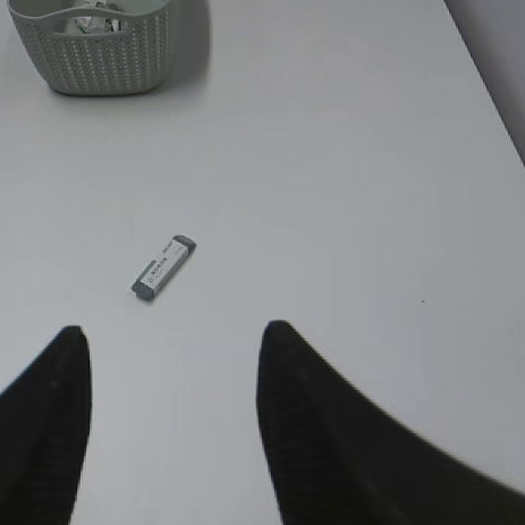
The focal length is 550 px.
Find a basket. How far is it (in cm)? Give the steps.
Location: (127, 61)
Opposite edges: (25, 47), (175, 47)
Apparent size = 175 − 25 = 150 px
Real size ≈ 13.2 cm
Depth = focal length × real size / apparent size = 550 × 13.2 / 150 = 48.4 cm
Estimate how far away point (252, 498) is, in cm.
32.3
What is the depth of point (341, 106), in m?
0.513
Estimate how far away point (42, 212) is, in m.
0.455
